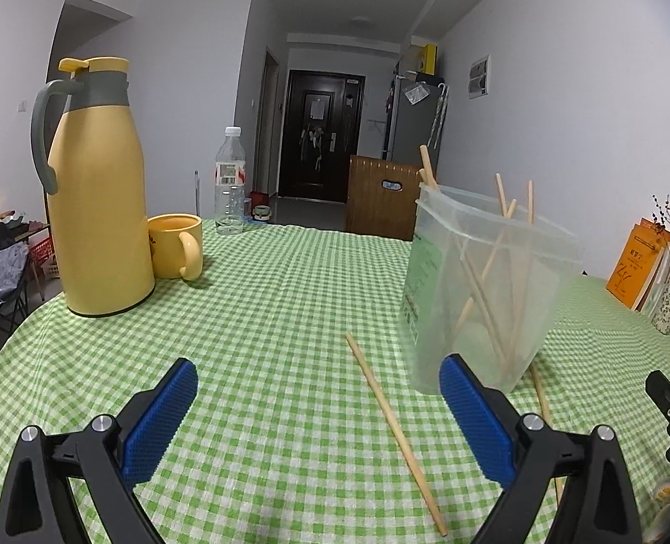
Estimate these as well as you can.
Between the surface at (500, 248) and the surface at (212, 152), the one closer to the camera is the surface at (500, 248).
The distance between the camera and the surface at (134, 145) comes out to 273 mm.
From the lens, the surface at (86, 371) is about 205 mm away.
